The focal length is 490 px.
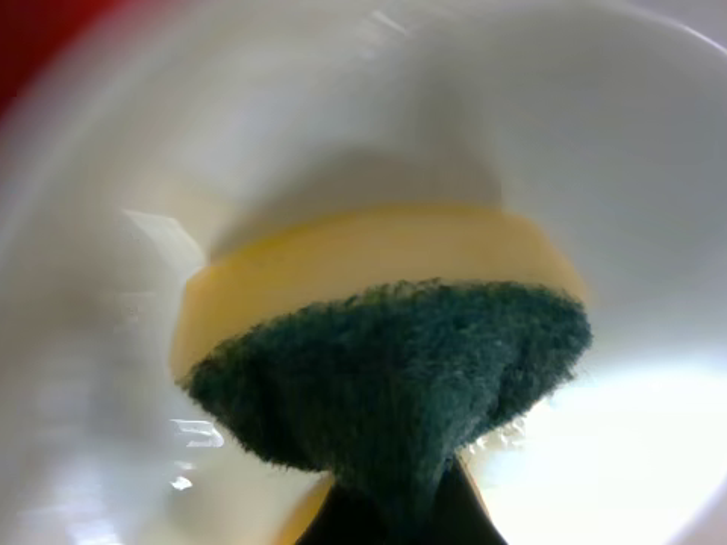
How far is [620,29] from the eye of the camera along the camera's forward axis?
0.247 feet

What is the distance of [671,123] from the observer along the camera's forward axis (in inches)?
3.16

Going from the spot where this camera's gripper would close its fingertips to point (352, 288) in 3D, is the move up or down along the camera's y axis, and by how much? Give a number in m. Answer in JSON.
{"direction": "up", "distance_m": 0.032}

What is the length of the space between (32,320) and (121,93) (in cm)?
3.7

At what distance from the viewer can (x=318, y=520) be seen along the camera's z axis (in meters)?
0.061

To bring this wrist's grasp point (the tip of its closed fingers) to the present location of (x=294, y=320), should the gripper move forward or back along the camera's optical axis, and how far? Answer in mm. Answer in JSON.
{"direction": "back", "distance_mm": 22}

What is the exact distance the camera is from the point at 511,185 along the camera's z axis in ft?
0.271

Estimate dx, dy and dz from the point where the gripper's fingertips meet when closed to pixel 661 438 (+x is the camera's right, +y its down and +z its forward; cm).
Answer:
(6.1, 0.4, 1.2)

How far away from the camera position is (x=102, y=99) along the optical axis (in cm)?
6.9

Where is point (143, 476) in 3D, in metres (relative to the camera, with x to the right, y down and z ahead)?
(-0.039, 0.036, 0.091)

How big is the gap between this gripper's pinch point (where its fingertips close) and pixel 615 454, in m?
0.052

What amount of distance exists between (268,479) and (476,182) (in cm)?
6.7

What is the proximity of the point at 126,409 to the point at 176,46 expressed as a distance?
0.058m

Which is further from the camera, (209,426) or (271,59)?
(209,426)

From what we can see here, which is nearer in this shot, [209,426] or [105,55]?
[105,55]

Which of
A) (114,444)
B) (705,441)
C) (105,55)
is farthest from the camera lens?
(705,441)

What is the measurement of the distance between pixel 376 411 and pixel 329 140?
0.133 feet

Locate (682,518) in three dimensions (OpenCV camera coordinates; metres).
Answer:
(0.081, 0.062, 0.116)

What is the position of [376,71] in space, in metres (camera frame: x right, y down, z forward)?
(0.002, -0.030, 0.072)

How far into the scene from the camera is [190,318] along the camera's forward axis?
0.080 metres

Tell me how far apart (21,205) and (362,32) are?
0.054m

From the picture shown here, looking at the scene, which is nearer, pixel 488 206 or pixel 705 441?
pixel 488 206

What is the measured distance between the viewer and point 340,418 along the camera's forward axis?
0.070 m

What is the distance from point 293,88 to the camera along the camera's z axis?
72mm

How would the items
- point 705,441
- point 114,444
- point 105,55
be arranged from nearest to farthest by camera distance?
point 105,55
point 114,444
point 705,441

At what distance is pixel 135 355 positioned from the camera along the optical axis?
0.271 feet
